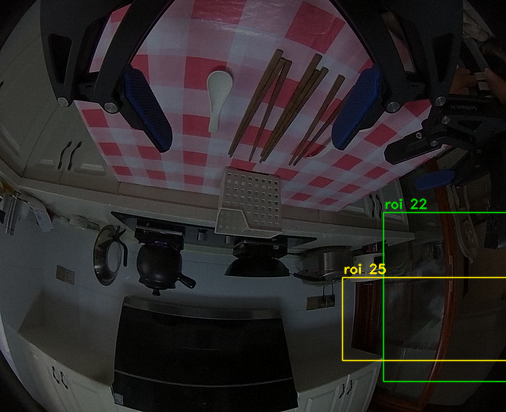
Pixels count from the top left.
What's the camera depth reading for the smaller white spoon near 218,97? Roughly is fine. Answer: 26 centimetres, roughly.
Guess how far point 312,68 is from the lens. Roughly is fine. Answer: That's 20 centimetres.
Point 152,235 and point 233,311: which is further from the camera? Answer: Point 233,311 is the farther one.
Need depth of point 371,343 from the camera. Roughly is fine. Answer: About 105 centimetres from the camera.
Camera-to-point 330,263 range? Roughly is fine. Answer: Somewhere near 93 centimetres.
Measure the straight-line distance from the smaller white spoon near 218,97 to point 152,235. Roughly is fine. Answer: Approximately 65 centimetres.
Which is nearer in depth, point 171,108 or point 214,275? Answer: Point 171,108 is in front.
